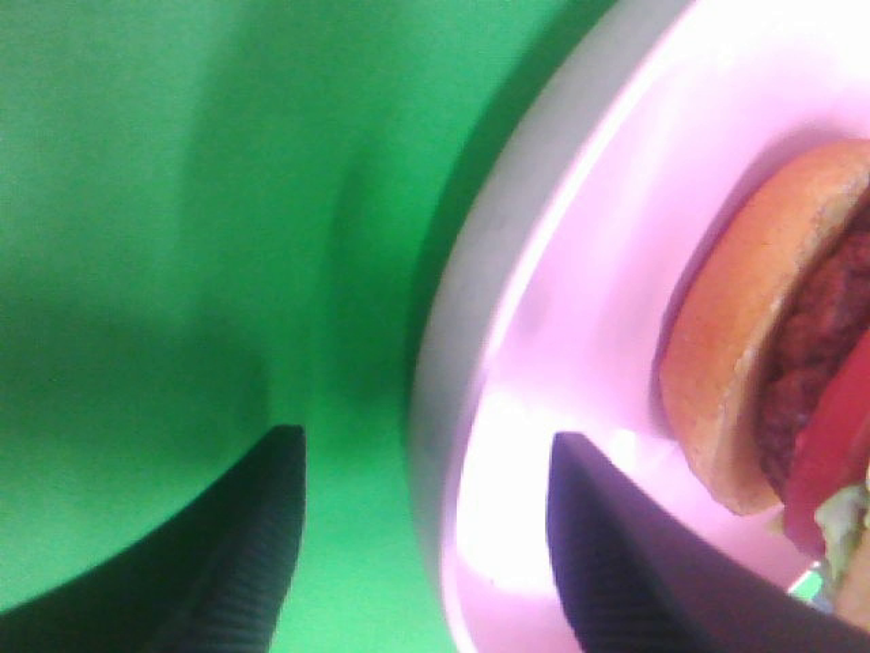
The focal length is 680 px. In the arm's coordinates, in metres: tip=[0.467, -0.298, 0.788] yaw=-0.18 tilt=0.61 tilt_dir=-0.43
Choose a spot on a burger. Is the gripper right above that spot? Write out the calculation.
Burger: pixel (766, 361)
Going straight down, the gripper lands at: (371, 411)
Gap right in the picture ≈ 0.079 m
Gap up in the picture ≈ 0.003 m
Picture right, in the arm's axes = (cos(yaw), sin(yaw)) = (cos(-0.18), sin(-0.18)) = (0.984, -0.179)
Picture up, in the arm's axes = (-sin(yaw), cos(yaw)) = (0.179, 0.984)
Move = gap right · picture right + gap up · picture up = 0.079 · (0.984, -0.179) + 0.003 · (0.179, 0.984) = (0.078, -0.011) m
Goal = tip + move = (0.467, -0.298) + (0.078, -0.011) = (0.545, -0.309) m
Length of the move = √(0.078² + (-0.011)²) = 0.079 m
Lined up (within 0.02 m)? 0.079 ≥ 0.02, so no
